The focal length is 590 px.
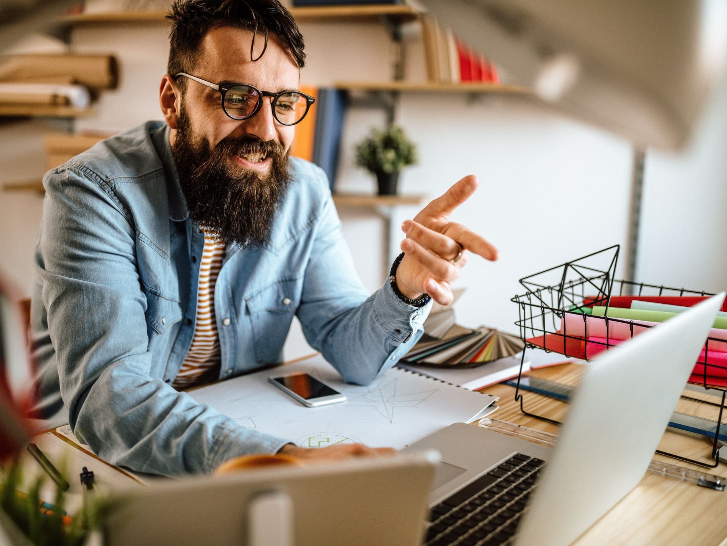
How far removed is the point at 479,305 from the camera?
8.02 ft

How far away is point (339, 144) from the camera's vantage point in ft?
8.06

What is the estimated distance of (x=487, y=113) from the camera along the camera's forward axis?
2312mm

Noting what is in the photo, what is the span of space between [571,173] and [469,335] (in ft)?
4.28

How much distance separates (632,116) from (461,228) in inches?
23.7

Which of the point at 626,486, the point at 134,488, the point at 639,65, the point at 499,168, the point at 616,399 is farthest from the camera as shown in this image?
the point at 499,168

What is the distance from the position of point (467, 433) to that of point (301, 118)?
73 cm

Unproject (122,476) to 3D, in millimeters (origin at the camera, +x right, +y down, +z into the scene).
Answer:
(-306, 259, 749)

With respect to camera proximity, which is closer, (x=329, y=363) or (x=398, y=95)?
(x=329, y=363)

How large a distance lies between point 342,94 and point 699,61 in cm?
224

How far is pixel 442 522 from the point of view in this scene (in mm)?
608

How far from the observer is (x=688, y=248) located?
80.8 inches

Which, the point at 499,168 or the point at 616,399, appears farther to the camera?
the point at 499,168

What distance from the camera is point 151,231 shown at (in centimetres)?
105

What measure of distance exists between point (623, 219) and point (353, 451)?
1.85m

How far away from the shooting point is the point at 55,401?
1.18m

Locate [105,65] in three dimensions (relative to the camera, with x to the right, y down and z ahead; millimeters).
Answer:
(-1167, -938, 2662)

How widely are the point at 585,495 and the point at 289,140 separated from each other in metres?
0.91

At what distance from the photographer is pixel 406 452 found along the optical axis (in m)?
0.79

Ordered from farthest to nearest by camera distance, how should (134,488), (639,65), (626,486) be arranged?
1. (626,486)
2. (134,488)
3. (639,65)

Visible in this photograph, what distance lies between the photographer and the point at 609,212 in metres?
2.19

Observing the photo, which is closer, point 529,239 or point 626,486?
point 626,486

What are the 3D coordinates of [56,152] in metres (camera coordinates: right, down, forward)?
(-1.30, -0.51, 2.50)
